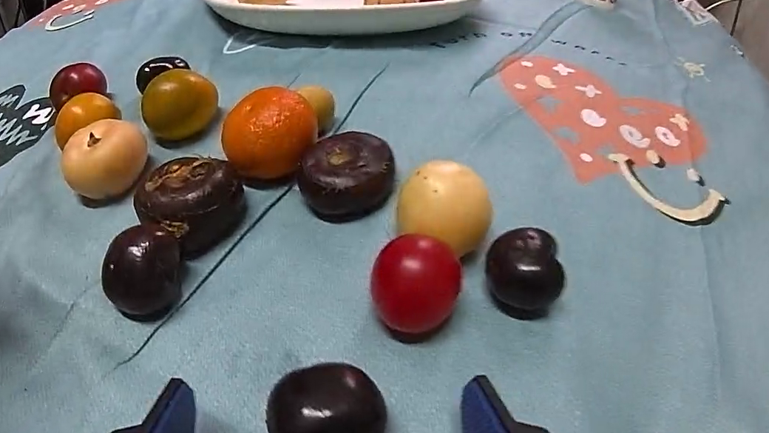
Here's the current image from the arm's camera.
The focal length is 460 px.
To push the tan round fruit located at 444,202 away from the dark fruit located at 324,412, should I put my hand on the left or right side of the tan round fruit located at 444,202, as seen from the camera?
Left.
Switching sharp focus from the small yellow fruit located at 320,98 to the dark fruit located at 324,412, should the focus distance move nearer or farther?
Nearer.
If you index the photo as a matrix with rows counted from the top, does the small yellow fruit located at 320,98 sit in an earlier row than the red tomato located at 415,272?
Yes.
